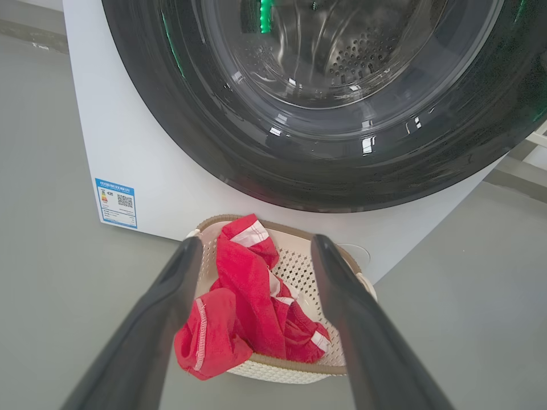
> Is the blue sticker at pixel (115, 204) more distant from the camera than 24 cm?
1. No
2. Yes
2. Yes
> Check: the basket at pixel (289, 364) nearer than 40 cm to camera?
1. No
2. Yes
2. Yes
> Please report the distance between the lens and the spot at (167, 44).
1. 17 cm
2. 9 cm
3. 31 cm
3. 31 cm
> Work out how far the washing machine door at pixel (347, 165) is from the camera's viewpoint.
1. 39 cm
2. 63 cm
1. 39 cm
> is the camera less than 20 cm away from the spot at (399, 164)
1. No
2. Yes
1. No
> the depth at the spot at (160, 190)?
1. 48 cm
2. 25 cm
1. 48 cm
